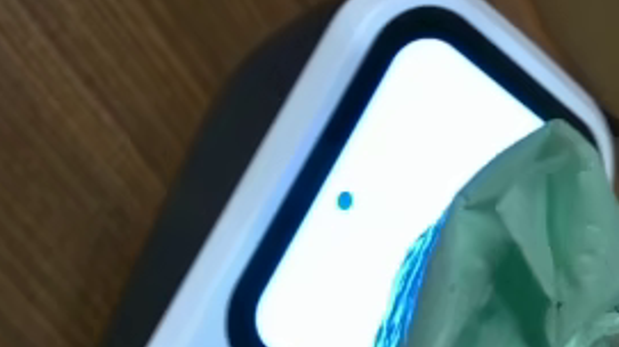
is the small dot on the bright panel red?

No, it's blue.

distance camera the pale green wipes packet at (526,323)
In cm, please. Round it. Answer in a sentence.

The picture puts the pale green wipes packet at (526,323) at a depth of 8 centimetres.

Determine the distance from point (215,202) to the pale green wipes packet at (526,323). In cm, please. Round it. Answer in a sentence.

The distance from point (215,202) to the pale green wipes packet at (526,323) is 9 centimetres.

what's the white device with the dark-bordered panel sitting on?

It's on a brown wood-look surface.

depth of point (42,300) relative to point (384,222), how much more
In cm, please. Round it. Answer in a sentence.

The range offset of point (42,300) beyond point (384,222) is 4 centimetres.

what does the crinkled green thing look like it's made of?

It looks like thin, flexible plastic film.

